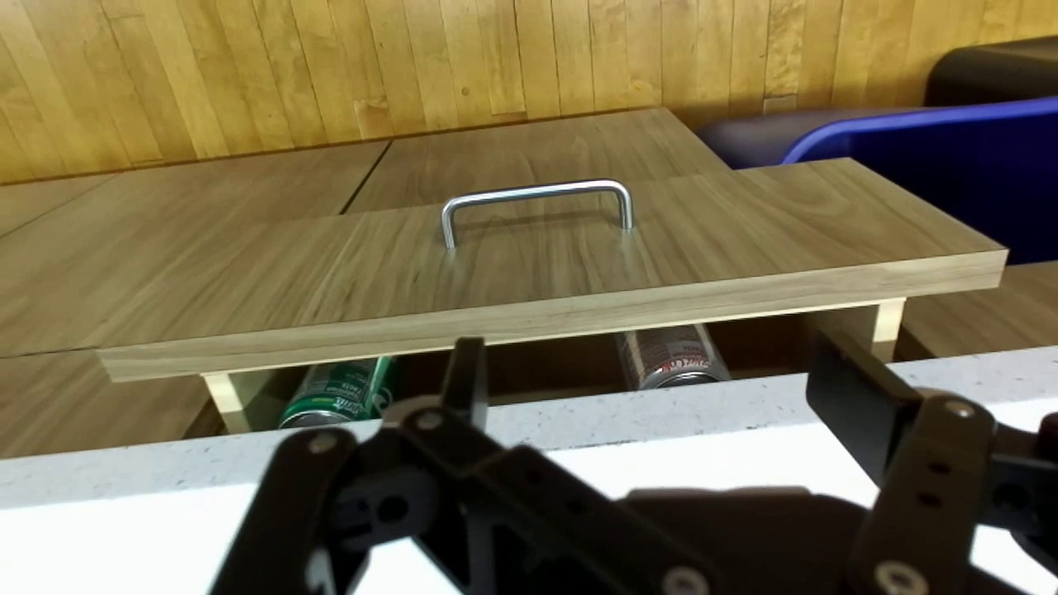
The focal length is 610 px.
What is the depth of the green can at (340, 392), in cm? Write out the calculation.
Actual size ~ 5.5 cm
Opposite edges: (292, 398), (392, 386)
Size in pixels = sqrt((392 - 292)**2 + (398 - 386)**2) = 101 px
Depth = focal length * actual size / size in pixels = 610 * 5.5 / 101 = 33.2 cm
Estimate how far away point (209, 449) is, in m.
0.294
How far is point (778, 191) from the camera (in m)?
0.362
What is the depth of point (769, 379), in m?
0.294
